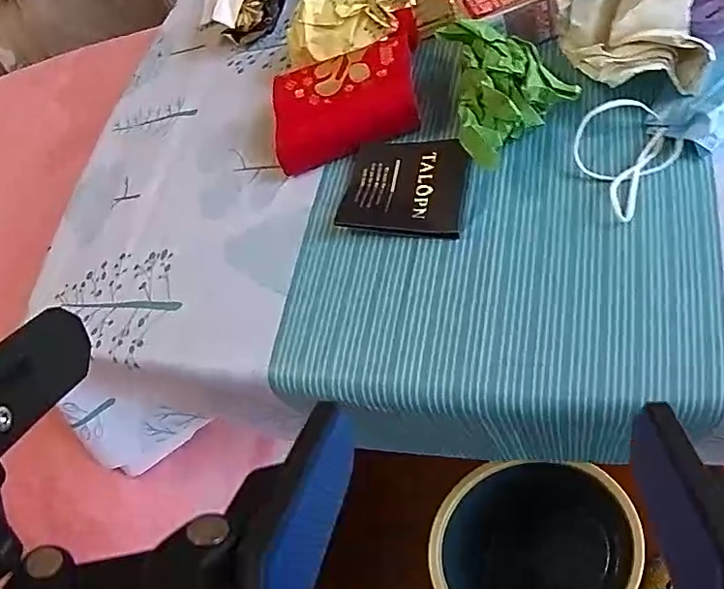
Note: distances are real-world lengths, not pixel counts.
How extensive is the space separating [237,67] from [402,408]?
12.02 inches

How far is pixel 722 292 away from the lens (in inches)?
9.62

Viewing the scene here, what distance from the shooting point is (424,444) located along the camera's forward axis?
0.336 metres

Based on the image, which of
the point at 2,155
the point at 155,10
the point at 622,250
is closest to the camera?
the point at 622,250

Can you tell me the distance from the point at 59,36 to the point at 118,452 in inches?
56.07

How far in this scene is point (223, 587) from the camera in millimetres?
76

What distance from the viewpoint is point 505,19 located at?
1.064ft

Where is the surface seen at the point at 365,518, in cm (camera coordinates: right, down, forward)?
(-0.6, 36.0, 91.0)

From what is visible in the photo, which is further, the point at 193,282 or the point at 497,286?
the point at 193,282

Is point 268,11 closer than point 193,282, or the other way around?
point 193,282

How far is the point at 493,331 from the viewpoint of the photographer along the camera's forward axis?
0.279 meters

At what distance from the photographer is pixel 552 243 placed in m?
0.288

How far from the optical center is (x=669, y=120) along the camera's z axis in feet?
0.924

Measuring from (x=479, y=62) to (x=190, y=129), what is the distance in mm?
230

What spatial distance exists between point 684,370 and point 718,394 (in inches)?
0.78

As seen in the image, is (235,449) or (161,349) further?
(235,449)

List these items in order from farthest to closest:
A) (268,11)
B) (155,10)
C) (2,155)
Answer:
(155,10) > (2,155) > (268,11)

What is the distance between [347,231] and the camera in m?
0.334

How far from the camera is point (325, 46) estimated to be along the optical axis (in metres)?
0.366

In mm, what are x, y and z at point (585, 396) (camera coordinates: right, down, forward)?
(99, 47, 251)

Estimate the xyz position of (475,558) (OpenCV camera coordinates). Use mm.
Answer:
(140, 361, 741)

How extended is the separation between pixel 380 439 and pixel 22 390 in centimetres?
25.4
